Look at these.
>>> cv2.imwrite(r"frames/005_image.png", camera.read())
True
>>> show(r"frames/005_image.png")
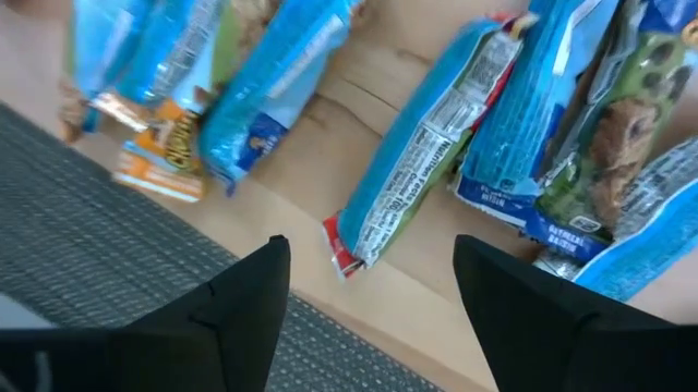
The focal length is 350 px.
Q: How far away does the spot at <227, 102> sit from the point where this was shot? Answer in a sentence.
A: The spot at <227, 102> lies at roughly 16 cm from the camera.
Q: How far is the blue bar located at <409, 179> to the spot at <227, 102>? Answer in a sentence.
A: From the blue bar located at <409, 179> to the spot at <227, 102> it is 9 cm.
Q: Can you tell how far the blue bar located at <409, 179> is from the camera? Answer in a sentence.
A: Looking through the camera, the blue bar located at <409, 179> is about 15 cm away.
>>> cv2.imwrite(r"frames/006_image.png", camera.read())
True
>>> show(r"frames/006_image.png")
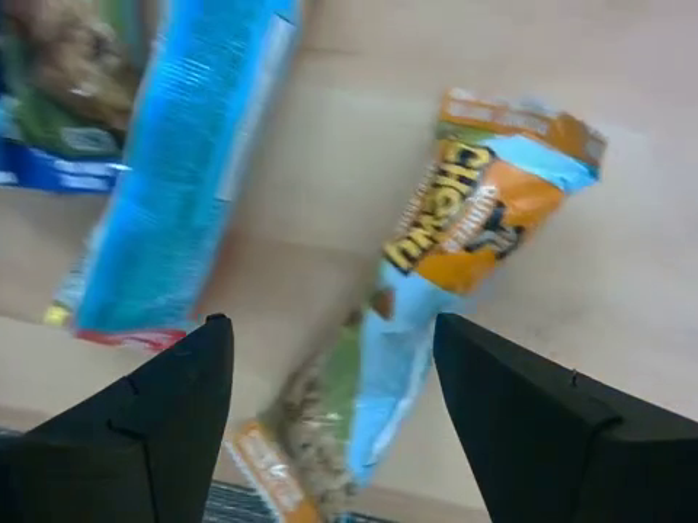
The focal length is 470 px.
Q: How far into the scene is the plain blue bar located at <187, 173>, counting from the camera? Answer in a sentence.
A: The camera is separated from the plain blue bar located at <187, 173> by 11 cm.
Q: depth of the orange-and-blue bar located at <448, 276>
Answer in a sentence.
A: From the viewpoint of this photo, the orange-and-blue bar located at <448, 276> is 11 cm away.
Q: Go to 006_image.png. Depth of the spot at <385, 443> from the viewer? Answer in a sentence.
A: Looking through the camera, the spot at <385, 443> is about 13 cm away.
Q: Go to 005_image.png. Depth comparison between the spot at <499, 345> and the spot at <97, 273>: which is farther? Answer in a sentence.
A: Depth comparison of the spot at <499, 345> and the spot at <97, 273>: the farther is the spot at <97, 273>.
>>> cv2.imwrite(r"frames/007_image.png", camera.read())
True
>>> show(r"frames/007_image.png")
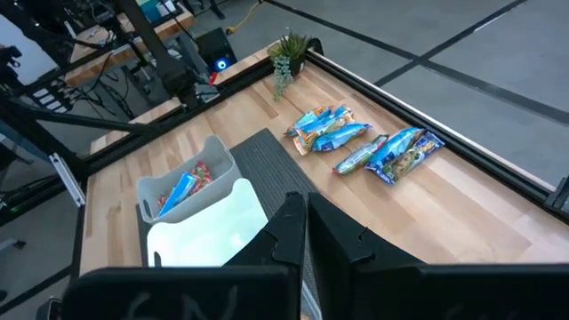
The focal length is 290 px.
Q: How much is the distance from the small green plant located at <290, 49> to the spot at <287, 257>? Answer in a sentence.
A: The real-world distance between the small green plant located at <290, 49> and the spot at <287, 257> is approximately 79 cm.
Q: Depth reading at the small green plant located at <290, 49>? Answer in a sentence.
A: The small green plant located at <290, 49> has a depth from the camera of 78 cm.
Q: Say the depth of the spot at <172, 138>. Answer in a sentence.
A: The spot at <172, 138> has a depth from the camera of 82 cm.
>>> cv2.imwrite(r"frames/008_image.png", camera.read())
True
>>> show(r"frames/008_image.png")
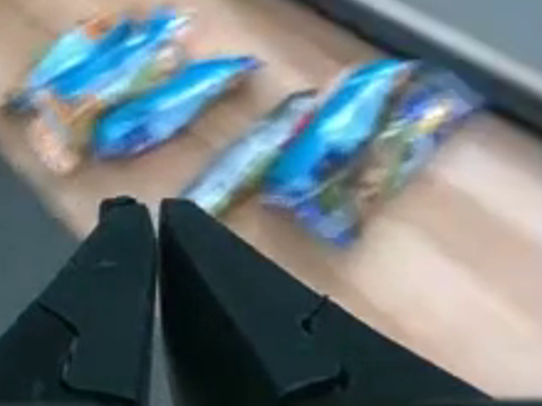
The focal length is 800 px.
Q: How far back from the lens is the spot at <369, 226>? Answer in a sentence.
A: Seen from the camera, the spot at <369, 226> lies at a depth of 49 cm.
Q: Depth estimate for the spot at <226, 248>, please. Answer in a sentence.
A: From the viewpoint of this photo, the spot at <226, 248> is 9 cm away.
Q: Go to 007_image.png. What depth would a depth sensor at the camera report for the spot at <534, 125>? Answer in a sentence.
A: Measured from the camera, the spot at <534, 125> is 144 cm away.
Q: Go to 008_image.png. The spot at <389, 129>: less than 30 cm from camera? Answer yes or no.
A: no
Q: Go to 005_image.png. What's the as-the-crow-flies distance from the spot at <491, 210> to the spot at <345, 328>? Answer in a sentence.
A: A straight line from the spot at <491, 210> to the spot at <345, 328> would be 10 cm long.
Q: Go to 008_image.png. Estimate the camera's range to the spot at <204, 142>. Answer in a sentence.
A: The photo places the spot at <204, 142> at a depth of 54 cm.
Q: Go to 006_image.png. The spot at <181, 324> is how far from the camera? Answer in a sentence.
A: The depth of the spot at <181, 324> is 14 cm.
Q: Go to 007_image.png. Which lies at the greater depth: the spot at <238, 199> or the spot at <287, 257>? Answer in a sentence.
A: In terms of distance to the camera, between the spot at <238, 199> and the spot at <287, 257> the larger belongs to the spot at <238, 199>.
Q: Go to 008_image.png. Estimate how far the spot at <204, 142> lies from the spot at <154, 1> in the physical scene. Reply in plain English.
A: Straight-line distance, the spot at <154, 1> to the spot at <204, 142>: 15 cm.
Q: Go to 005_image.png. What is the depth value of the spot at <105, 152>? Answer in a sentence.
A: From the look of it, the spot at <105, 152> is 21 cm from the camera.
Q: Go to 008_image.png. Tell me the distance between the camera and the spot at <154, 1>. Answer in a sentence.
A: Along the camera's viewing axis, the spot at <154, 1> is 62 cm out.
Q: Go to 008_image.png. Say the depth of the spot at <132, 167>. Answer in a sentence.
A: From the look of it, the spot at <132, 167> is 53 cm from the camera.
